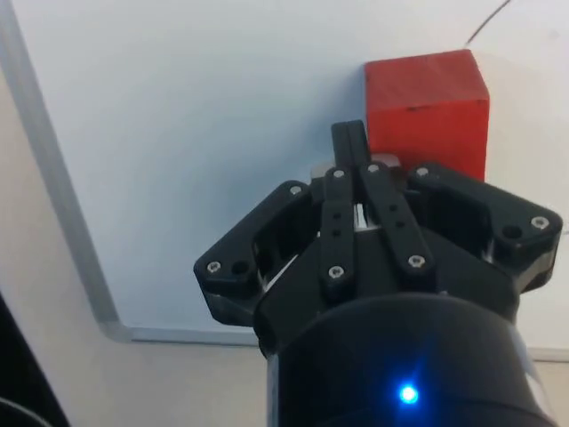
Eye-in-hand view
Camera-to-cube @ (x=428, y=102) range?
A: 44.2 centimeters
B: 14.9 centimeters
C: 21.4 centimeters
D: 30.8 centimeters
C
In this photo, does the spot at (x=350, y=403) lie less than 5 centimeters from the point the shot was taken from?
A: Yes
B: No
B
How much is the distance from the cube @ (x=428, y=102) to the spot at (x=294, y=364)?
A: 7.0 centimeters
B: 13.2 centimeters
B
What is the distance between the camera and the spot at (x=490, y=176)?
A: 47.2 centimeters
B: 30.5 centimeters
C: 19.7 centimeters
B
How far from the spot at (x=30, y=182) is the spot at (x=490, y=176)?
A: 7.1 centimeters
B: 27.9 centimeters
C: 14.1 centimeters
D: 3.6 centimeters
B
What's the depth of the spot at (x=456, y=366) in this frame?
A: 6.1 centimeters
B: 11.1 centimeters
B
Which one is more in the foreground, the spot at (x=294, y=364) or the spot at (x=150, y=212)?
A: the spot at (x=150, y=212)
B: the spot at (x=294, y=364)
B
